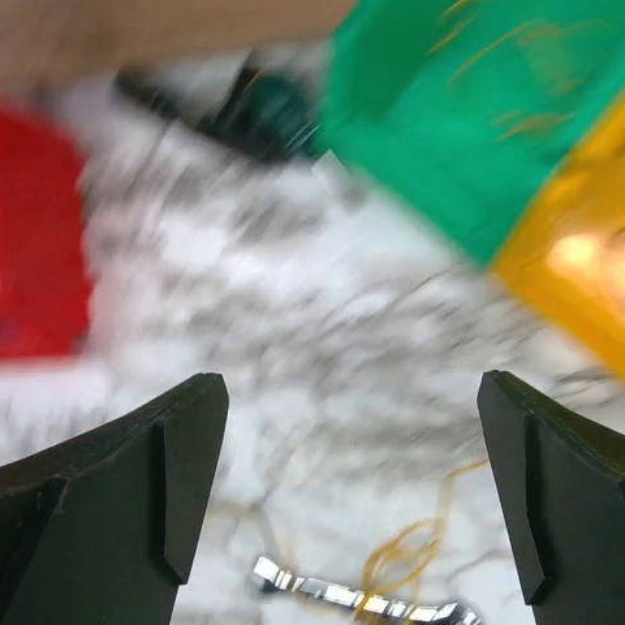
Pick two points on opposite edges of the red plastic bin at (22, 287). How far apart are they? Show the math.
True size ≈ 15.9 cm
Edge pixels: (22, 113), (22, 357)
Size in pixels = 357 - 113 = 244 px
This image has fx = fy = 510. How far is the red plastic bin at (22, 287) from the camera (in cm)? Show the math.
Distance from the camera = focal length * true size / size in pixels = 510 * 15.9 / 244 = 33.2 cm
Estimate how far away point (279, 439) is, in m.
0.332
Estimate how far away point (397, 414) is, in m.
0.310
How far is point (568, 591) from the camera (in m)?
0.085
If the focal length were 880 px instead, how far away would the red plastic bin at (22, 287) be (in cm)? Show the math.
Distance from the camera = focal length * true size / size in pixels = 880 * 15.9 / 244 = 57.3 cm
